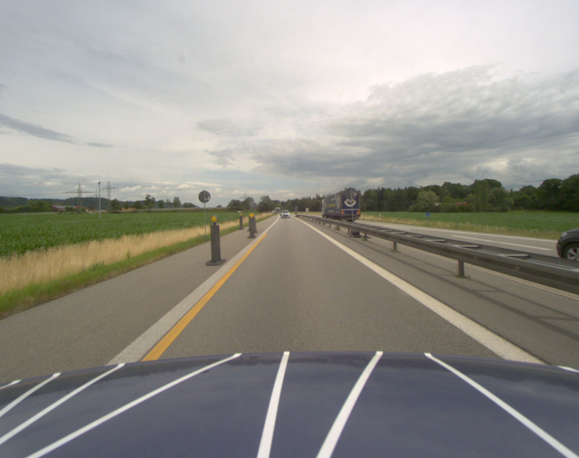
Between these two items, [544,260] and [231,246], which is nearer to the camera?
[544,260]

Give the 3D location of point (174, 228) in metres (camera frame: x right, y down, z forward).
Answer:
(-17.19, -0.14, 41.08)

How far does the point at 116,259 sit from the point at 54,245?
12.4m

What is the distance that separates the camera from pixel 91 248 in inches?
746

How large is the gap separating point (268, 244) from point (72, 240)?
19988mm

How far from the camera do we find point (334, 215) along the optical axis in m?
39.8

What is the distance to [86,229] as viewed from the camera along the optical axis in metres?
37.1

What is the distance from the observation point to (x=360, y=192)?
1295 inches

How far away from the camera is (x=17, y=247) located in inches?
764

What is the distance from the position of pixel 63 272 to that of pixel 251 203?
40.2 meters

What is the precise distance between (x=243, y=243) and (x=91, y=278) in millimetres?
8300

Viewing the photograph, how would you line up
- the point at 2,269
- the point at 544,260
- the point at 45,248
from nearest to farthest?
1. the point at 544,260
2. the point at 2,269
3. the point at 45,248

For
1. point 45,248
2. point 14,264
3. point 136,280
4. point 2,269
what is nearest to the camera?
point 136,280

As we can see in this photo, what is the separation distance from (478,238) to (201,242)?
599 inches

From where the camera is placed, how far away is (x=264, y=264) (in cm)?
873

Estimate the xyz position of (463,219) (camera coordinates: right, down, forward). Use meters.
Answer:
(45.62, -2.68, 72.14)

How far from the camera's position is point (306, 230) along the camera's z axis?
2203 centimetres

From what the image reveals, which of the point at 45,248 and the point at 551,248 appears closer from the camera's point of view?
the point at 551,248

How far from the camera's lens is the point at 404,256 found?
10.4 metres

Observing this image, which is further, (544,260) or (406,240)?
(544,260)

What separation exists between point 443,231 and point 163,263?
18967 mm

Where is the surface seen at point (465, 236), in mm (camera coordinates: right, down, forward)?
(10634, 440, 16660)

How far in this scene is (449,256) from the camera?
631 centimetres
